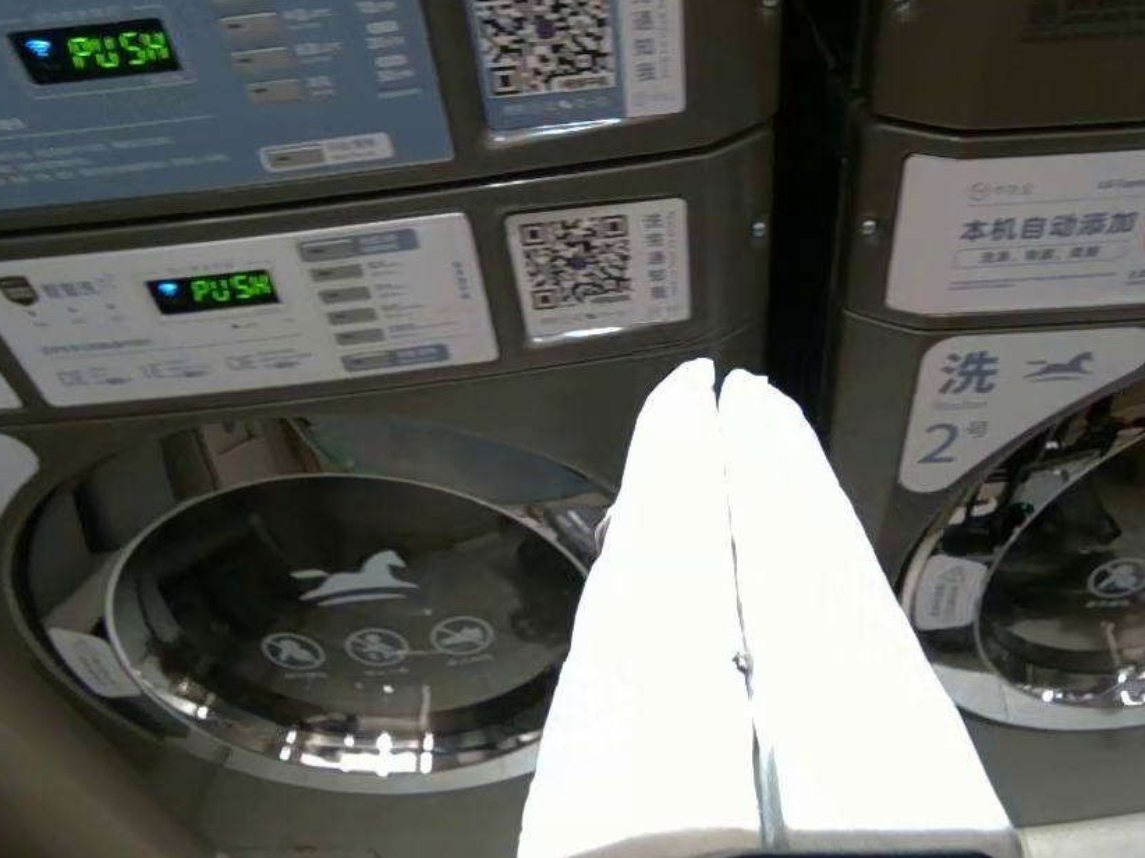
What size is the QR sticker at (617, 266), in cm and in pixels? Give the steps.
Physical size ≈ 10.1 cm
Edges: (517, 280), (687, 257)
Size in pixels = √((687 − 517)² + (280 − 257)²) = 172 px
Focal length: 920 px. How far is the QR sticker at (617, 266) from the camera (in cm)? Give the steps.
Distance from the camera = focal length × physical size ÷ size in pixels = 920 × 10.1 ÷ 172 = 54.0 cm
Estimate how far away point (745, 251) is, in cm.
56.0
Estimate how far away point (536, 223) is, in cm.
51.2
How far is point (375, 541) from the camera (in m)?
0.723
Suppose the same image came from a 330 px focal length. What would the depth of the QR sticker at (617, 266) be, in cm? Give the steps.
Distance from the camera = focal length × physical size ÷ size in pixels = 330 × 10.1 ÷ 172 = 19.4 cm
